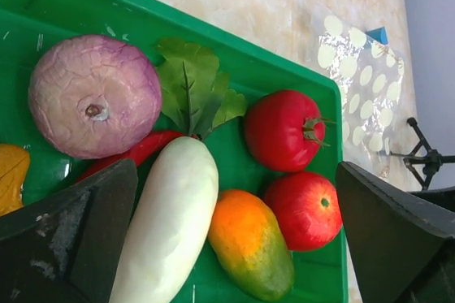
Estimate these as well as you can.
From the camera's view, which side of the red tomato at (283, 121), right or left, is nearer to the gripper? Left.
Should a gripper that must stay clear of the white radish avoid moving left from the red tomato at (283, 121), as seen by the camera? Yes.
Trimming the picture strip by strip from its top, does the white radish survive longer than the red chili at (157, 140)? Yes.
